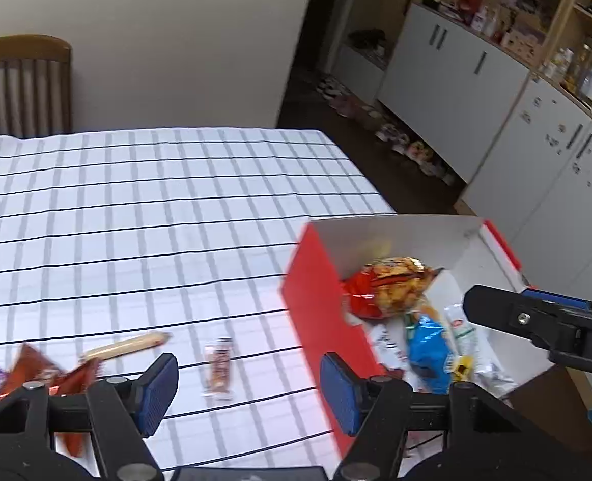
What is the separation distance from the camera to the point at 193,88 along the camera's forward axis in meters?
1.186

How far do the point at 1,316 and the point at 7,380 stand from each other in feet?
0.313

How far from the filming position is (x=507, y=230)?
5.822 ft

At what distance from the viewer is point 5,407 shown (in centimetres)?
6.5

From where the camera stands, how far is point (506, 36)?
1.722m

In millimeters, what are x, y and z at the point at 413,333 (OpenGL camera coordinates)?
(127, -97, -386)

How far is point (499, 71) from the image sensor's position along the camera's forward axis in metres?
1.651

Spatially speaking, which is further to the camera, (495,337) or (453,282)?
(453,282)

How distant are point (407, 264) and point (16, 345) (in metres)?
0.400

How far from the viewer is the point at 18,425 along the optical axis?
6.6 centimetres

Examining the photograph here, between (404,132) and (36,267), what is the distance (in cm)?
244.1

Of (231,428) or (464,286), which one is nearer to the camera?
(231,428)

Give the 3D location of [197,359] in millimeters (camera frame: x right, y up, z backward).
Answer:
(-89, -109, -330)

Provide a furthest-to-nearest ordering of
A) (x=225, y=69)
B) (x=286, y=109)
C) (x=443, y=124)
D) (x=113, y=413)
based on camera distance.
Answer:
(x=286, y=109), (x=443, y=124), (x=225, y=69), (x=113, y=413)

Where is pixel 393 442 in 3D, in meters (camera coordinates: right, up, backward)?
(0.021, -0.041, -0.069)

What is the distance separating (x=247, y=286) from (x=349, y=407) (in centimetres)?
30.9

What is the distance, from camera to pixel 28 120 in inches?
35.99

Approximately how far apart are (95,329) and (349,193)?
0.410 metres

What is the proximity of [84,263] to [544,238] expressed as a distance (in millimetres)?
1888

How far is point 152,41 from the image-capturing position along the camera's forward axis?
3.270 feet

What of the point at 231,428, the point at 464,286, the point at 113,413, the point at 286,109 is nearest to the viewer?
the point at 113,413

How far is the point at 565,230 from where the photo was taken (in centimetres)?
147.0

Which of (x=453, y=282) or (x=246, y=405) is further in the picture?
(x=453, y=282)
